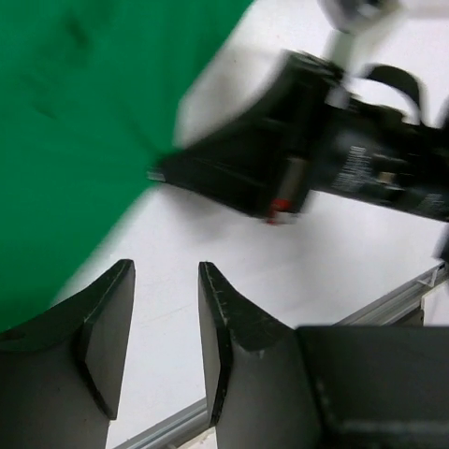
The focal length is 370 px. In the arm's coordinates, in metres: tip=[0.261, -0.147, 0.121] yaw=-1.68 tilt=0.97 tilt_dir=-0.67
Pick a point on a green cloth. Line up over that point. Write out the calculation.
Green cloth: pixel (30, 109)
Spot straight below the gripper: (66, 239)
Error right in the image ≈ -0.021 m
Error up in the image ≈ 0.078 m
Image right, in the arm's axes = (cos(yaw), sin(yaw)) = (cos(-1.68), sin(-1.68)) = (-0.109, -0.994)
Image up, in the arm's axes = (-sin(yaw), cos(yaw)) = (0.994, -0.109)
Move = error right × image right + error up × image up = -0.021 × (-0.109, -0.994) + 0.078 × (0.994, -0.109) = (0.080, 0.012) m
Target = tip + move = (0.261, -0.147) + (0.080, 0.012) = (0.341, -0.135) m
Distance to move = √(0.080² + 0.012²) = 0.081 m
Lined up before the move (within 0.02 m)? 0.081 ≥ 0.02, so no
